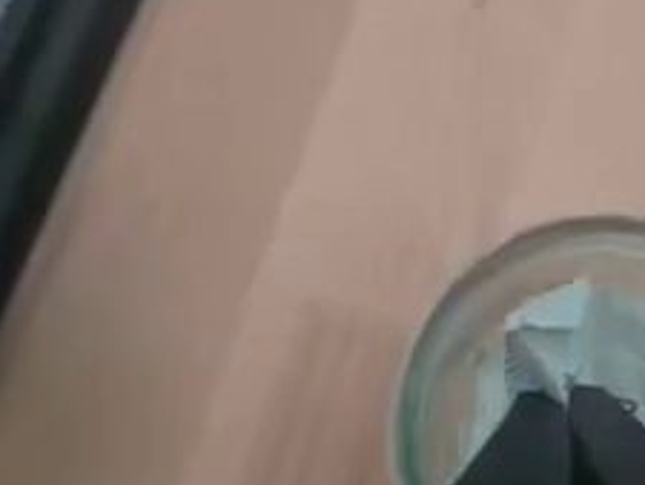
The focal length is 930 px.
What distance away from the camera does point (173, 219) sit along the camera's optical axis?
204 millimetres

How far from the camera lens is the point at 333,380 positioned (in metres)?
0.190

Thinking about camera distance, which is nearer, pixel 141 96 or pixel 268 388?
pixel 268 388

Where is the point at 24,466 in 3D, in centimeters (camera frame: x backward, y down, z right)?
(-19.3, 4.5, -5.9)

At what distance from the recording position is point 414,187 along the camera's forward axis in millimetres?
200

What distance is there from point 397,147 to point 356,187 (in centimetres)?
1.3

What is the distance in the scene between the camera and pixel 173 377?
194mm

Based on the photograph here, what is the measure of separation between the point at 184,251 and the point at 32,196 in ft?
0.113

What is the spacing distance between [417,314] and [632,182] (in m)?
0.055

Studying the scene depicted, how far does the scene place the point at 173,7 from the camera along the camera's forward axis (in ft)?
0.714

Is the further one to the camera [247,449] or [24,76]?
[24,76]

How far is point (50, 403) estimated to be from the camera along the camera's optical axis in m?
0.196

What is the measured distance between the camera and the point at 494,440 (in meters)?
0.087

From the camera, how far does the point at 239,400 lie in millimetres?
191

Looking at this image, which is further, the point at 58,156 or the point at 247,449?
the point at 58,156

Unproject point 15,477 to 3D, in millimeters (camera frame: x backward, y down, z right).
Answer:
(-192, 47, -60)

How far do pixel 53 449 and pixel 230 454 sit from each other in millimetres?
36
